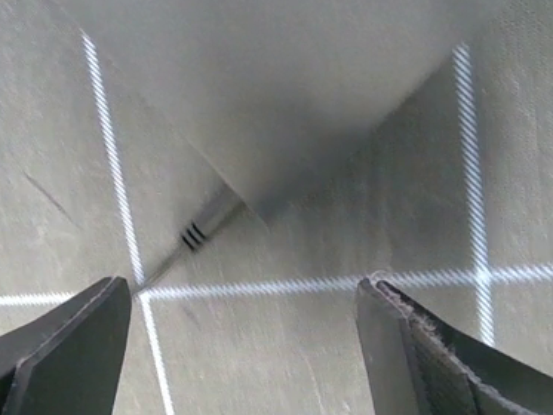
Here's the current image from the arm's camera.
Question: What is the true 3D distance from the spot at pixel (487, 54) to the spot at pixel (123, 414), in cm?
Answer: about 16.4 cm

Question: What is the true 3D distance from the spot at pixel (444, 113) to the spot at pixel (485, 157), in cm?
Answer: about 1.5 cm

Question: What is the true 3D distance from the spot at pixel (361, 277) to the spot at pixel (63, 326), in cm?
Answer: about 8.8 cm

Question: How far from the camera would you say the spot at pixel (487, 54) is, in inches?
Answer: about 5.6 in

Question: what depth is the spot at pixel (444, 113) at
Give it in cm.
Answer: about 14.9 cm

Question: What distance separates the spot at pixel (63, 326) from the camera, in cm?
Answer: about 10.3 cm

